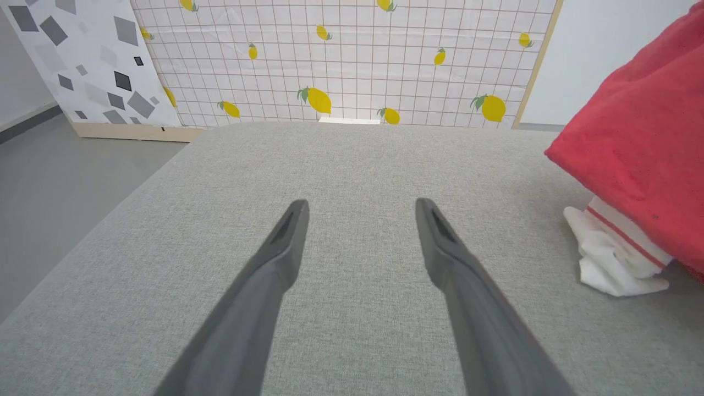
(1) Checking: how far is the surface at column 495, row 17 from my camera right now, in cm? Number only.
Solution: 73.7
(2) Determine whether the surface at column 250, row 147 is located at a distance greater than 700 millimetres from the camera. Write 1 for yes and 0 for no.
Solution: 0
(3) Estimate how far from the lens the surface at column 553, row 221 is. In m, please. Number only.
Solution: 0.257
